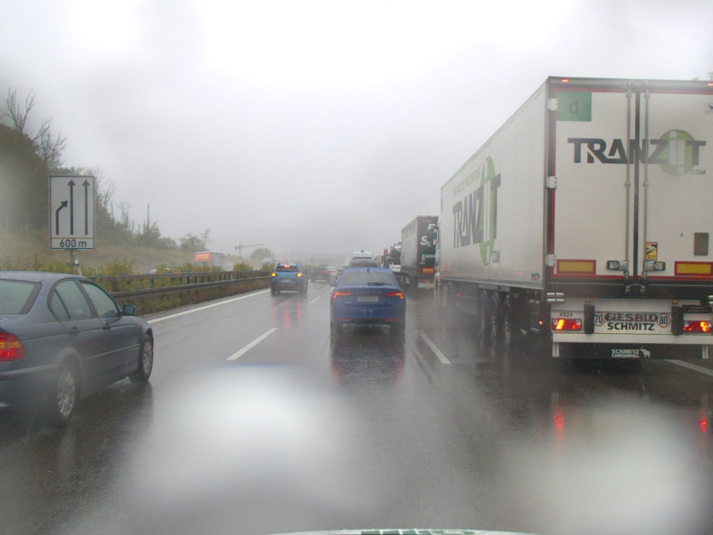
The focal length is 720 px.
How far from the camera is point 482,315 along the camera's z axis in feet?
33.1

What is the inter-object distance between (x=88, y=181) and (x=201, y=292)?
12.5 meters

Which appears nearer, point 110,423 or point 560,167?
point 560,167

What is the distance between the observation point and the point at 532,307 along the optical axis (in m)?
12.3

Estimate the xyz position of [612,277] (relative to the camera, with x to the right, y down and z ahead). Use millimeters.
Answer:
(3570, 137, 9936)

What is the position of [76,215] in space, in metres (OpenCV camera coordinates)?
(-7.86, -1.40, 20.53)

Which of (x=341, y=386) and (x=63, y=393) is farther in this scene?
(x=341, y=386)

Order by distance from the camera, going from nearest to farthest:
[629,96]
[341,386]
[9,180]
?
[629,96] < [341,386] < [9,180]

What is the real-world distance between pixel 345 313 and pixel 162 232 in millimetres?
7946

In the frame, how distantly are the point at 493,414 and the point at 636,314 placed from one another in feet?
7.95

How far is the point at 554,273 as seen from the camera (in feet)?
32.9

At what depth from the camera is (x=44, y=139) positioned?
66.2 feet

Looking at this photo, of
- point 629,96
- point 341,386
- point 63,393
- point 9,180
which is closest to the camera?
point 63,393

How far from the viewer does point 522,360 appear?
1000cm

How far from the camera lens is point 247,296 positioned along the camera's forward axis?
3593 centimetres

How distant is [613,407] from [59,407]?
551 cm

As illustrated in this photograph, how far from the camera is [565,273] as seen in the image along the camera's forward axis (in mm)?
9927

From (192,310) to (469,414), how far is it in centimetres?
1615

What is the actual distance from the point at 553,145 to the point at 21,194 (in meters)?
15.7

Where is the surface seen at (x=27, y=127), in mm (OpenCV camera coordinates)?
(-8984, -3646, 19969)

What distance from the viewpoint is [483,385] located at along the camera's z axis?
9910 mm

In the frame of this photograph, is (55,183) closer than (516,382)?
No

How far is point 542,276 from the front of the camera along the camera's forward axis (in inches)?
396
